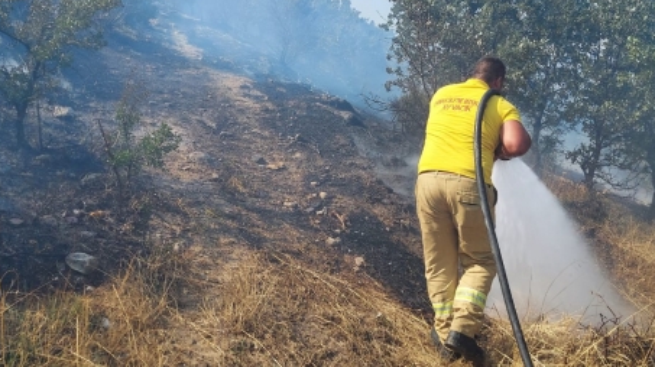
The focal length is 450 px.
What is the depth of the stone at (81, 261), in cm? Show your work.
Opposite edges: (65, 257), (96, 268)
Actual size ≈ 31.3 cm
Size in pixels = sqrt((96 - 65)^2 + (268 - 257)^2) = 33 px
Depth = focal length * actual size / size in pixels = 450 * 31.3 / 33 = 426.8 cm
